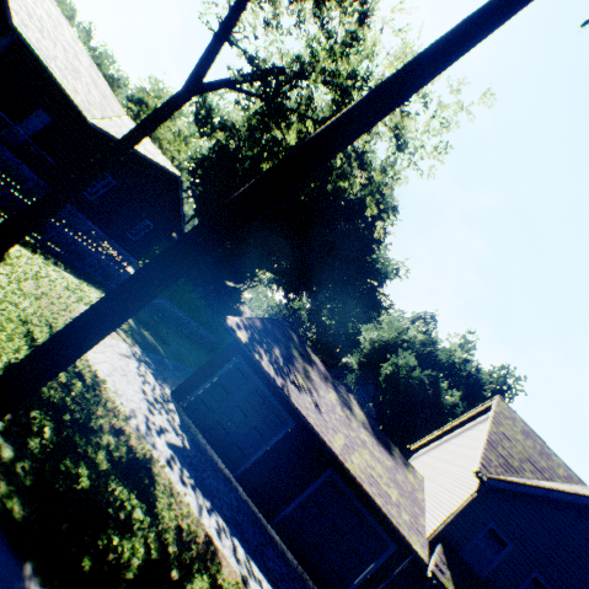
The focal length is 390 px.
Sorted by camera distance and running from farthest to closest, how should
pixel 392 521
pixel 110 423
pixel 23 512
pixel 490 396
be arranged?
1. pixel 490 396
2. pixel 392 521
3. pixel 110 423
4. pixel 23 512

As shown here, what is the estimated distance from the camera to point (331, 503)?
13717 millimetres

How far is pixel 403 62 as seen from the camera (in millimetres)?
13167

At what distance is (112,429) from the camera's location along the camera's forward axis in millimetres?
8962

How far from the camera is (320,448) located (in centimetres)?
1426

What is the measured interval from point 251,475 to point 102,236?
1740 cm

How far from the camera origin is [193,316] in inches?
1471

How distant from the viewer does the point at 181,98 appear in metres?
12.7

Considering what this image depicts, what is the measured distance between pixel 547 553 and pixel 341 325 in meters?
34.5

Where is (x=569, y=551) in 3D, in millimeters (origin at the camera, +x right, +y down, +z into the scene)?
(9493, 8874, 12745)

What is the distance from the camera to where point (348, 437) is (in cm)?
1497

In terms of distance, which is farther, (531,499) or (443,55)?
(531,499)

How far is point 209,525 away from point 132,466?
2.78 meters

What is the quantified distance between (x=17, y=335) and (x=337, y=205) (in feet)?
112

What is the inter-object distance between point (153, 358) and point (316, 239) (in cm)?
2684

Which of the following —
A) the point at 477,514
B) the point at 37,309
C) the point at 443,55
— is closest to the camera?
the point at 443,55

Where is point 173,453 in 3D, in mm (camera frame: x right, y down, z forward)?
(-3463, 4614, 11129)

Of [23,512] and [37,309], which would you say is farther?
[37,309]

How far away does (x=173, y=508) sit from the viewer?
28.3ft

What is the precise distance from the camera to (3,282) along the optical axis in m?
9.97

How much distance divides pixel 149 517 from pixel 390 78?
845cm

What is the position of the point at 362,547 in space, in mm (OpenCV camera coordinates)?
(2397, 8965, 13222)

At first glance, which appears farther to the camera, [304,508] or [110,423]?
[304,508]
